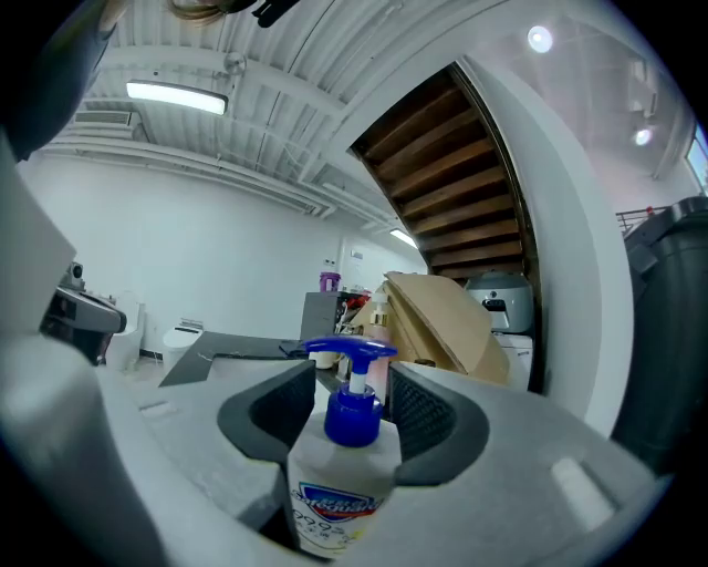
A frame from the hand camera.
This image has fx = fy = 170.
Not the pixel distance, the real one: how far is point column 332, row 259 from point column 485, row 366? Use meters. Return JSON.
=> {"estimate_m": 2.57}
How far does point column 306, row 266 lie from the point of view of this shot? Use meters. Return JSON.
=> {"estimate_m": 2.52}
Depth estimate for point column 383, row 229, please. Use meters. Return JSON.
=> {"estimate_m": 2.98}
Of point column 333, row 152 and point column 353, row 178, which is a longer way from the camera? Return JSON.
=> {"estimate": "point column 353, row 178"}
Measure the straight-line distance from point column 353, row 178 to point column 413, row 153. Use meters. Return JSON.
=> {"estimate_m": 0.98}
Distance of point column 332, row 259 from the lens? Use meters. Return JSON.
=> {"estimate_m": 2.76}
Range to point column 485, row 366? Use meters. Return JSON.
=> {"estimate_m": 0.36}
